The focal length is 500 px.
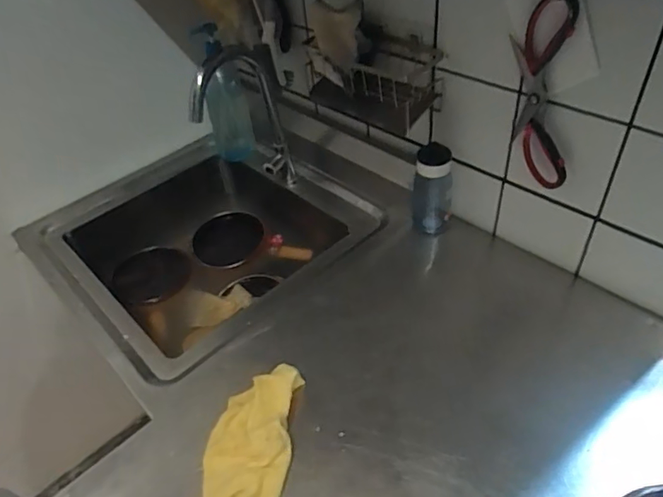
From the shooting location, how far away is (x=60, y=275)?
3.048 ft

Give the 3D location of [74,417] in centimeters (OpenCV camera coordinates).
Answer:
(-58.9, 38.7, 114.9)

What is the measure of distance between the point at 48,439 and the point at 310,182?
0.824 metres

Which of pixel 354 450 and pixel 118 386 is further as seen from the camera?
pixel 118 386

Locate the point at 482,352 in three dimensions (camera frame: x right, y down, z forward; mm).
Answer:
(217, 149, 722)

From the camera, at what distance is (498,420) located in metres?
0.636

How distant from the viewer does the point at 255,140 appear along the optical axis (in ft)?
4.064

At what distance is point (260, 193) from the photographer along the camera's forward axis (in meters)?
1.226

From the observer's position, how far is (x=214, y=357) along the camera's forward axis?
770mm

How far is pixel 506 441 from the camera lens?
0.614 m

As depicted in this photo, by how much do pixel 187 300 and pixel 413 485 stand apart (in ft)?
2.036

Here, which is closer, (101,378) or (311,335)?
(311,335)

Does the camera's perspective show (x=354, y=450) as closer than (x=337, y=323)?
Yes

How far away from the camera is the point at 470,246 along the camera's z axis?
88.1 cm

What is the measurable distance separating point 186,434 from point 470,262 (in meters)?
0.525

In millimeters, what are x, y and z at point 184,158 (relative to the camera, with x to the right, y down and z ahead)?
(-360, -221, 1229)

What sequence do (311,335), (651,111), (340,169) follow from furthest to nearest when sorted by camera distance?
(340,169) → (311,335) → (651,111)

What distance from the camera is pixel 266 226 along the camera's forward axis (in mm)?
1228

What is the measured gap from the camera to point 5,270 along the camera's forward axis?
42.97 inches

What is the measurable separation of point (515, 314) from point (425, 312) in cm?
13.6

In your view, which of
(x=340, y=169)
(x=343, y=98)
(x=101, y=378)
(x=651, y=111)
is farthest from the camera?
(x=101, y=378)

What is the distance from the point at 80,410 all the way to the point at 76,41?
2.728ft

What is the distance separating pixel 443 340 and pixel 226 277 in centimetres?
52.6
